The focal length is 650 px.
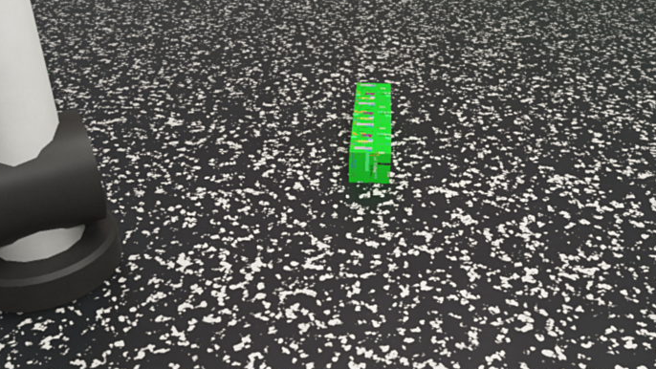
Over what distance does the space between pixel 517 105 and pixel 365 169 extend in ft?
1.003

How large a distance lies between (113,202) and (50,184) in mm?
176

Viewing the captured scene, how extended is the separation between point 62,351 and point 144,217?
0.184 meters

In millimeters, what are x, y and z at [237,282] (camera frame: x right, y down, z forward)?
(-79, 86, 579)

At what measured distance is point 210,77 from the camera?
98.5 centimetres

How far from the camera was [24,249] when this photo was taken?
0.543 metres

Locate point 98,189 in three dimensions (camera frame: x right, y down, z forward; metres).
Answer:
(-0.185, 0.004, 0.536)

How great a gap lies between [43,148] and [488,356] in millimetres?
380

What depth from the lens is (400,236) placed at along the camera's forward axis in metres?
0.636

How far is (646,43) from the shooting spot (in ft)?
3.695

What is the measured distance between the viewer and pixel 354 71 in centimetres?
101.0

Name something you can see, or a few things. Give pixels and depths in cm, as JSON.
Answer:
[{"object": "box", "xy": [371, 135], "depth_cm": 73.6}]

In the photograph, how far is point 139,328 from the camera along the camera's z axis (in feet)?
1.741

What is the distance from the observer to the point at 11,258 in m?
0.549

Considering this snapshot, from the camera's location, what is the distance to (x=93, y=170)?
0.530m
